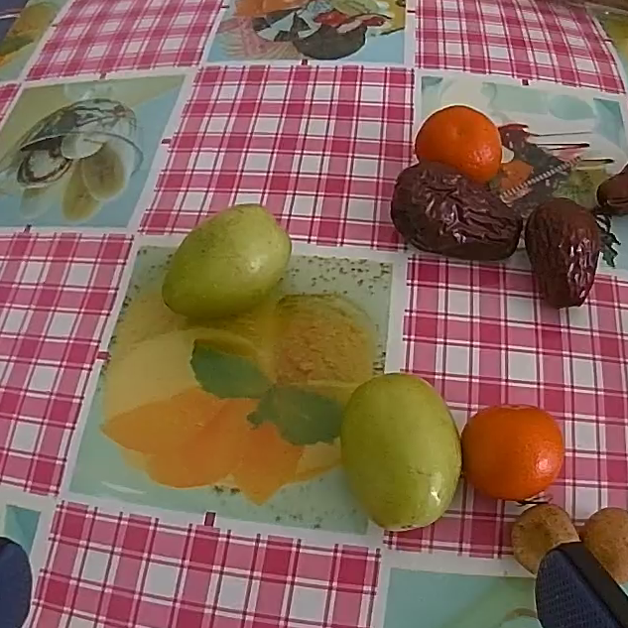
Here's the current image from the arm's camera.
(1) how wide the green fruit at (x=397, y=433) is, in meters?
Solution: about 0.038 m
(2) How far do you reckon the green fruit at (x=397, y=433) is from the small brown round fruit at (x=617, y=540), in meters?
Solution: about 0.085 m
